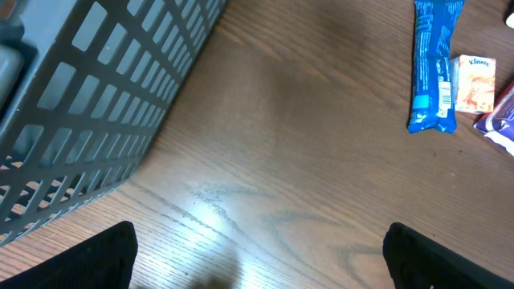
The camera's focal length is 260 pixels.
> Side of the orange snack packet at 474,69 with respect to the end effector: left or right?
My answer: right.
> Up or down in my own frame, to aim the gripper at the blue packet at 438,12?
It's up in the gripper's frame.
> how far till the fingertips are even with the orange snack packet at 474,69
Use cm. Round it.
About 29 centimeters along the axis.
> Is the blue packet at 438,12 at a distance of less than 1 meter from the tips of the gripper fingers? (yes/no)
yes
